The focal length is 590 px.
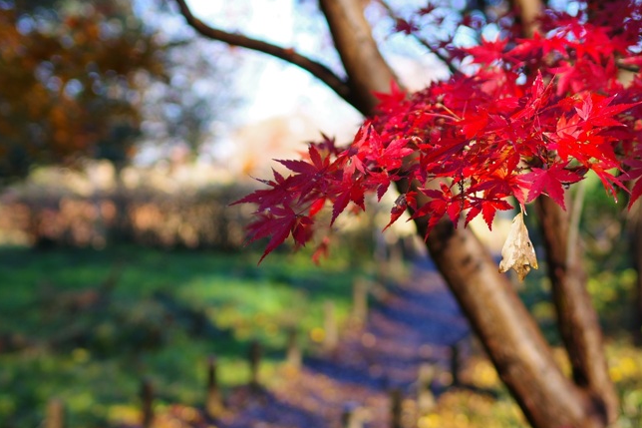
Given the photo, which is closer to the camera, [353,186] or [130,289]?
[353,186]

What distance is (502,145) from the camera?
1.47 m

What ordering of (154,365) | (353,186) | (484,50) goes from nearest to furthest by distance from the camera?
(353,186) → (484,50) → (154,365)

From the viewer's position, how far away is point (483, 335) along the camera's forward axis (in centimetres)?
242

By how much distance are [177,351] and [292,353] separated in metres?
1.57

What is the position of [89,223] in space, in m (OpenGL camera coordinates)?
(-5.65, -0.21, -15.04)

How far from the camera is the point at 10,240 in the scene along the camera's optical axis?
53.2 ft

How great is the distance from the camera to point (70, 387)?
7.18 meters

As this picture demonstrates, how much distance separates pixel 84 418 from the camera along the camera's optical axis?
6.54m

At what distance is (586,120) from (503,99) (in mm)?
218

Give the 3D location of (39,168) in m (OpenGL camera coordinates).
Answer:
(-6.33, 1.07, -13.82)

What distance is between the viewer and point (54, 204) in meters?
14.9

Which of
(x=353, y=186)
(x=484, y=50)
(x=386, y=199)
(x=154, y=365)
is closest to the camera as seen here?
(x=353, y=186)

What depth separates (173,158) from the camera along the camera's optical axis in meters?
22.3

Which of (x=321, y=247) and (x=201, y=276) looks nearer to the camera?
(x=321, y=247)

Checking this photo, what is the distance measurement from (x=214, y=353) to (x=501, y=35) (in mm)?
7020

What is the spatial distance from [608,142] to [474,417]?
4.93 m

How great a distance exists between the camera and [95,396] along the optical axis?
23.0ft

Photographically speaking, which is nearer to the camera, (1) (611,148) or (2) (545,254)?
(1) (611,148)

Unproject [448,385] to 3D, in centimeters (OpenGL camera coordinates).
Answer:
(148, -197, -693)

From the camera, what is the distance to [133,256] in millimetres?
13570

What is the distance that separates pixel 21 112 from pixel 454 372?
18.5 feet

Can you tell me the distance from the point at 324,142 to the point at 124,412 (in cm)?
575
